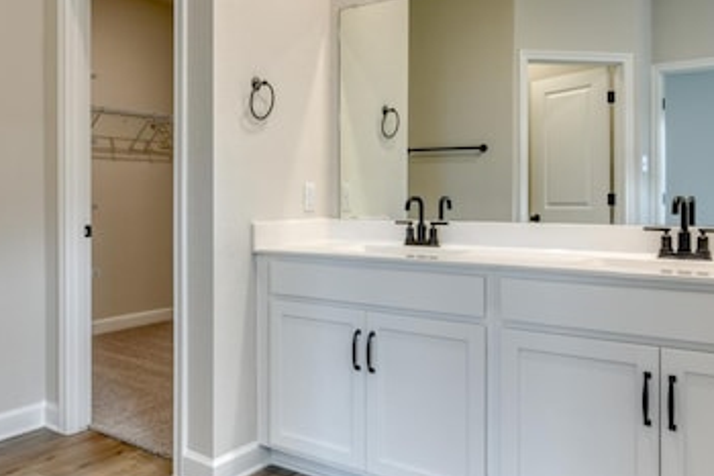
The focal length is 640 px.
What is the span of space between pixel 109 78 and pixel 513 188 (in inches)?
135

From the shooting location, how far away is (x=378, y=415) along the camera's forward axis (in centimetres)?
231

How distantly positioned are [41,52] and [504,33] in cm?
212

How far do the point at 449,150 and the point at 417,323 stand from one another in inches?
32.4

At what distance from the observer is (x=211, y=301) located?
242 cm

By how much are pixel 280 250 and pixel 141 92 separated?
310cm

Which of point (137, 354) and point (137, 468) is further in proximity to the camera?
point (137, 354)

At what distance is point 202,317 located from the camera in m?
2.45

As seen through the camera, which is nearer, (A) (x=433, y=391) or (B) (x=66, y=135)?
(A) (x=433, y=391)

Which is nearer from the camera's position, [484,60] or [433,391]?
[433,391]

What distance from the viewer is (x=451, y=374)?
215cm

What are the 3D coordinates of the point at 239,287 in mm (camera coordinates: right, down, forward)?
(-464, 187, 2518)

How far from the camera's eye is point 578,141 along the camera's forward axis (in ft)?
7.97

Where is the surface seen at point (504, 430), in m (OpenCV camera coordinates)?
(0.45, 0.58, 2.06)

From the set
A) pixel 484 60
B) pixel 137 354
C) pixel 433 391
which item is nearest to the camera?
pixel 433 391

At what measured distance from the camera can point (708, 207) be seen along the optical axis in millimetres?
2164

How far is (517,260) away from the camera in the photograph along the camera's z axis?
2.12 m

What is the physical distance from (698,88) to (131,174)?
4.06 metres

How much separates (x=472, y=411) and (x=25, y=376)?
209 centimetres

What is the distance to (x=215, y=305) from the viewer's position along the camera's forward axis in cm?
242

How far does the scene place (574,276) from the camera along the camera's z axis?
75.7 inches

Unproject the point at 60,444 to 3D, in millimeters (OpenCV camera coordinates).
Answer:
(-1313, 902, 2835)

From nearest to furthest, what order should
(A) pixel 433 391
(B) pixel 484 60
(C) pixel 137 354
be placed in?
(A) pixel 433 391 < (B) pixel 484 60 < (C) pixel 137 354
